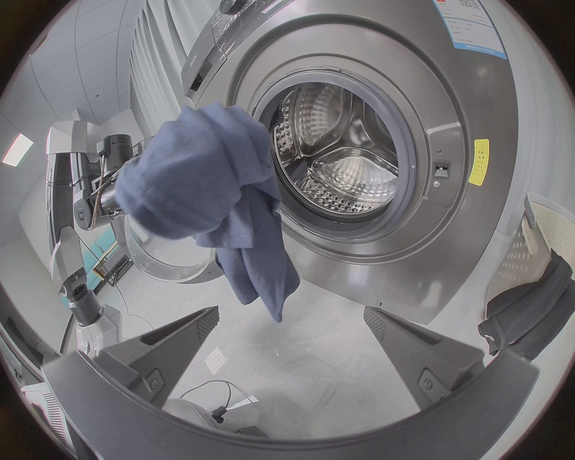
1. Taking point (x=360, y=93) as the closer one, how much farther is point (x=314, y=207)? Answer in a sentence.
The depth of point (x=314, y=207) minus the depth of point (x=360, y=93) comes out to 27.8 centimetres.
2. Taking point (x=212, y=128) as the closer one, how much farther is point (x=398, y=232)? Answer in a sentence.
The depth of point (x=398, y=232) minus the depth of point (x=212, y=128) comes out to 13.5 centimetres.
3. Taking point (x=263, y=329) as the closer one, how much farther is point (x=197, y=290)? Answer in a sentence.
The depth of point (x=197, y=290) minus the depth of point (x=263, y=329) comes out to 29.1 centimetres.
